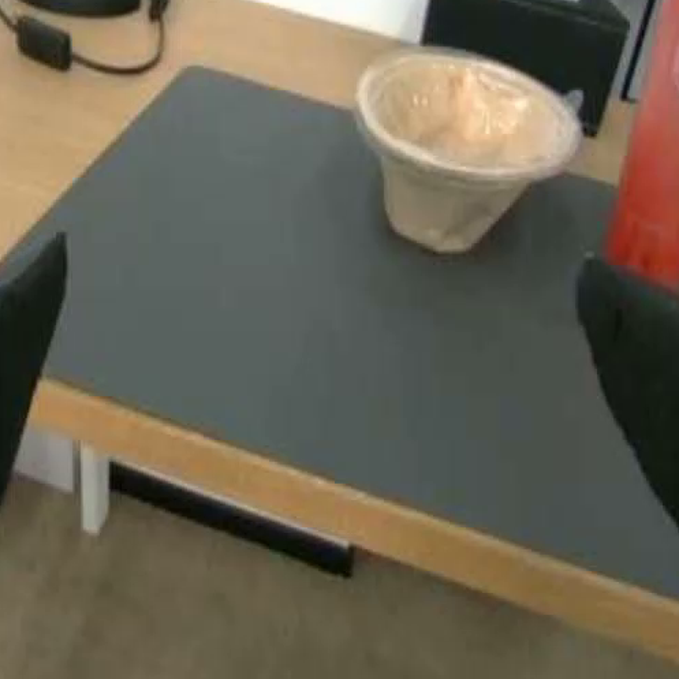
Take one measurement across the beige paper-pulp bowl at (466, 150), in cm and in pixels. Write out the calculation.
Real size ≈ 13.7 cm
Opposite edges: (386, 56), (512, 204)
Size in the image = √((512 - 386)² + (204 - 56)²) = 194 px
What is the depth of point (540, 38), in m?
0.684
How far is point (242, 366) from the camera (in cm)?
33.2
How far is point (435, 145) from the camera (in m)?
0.536
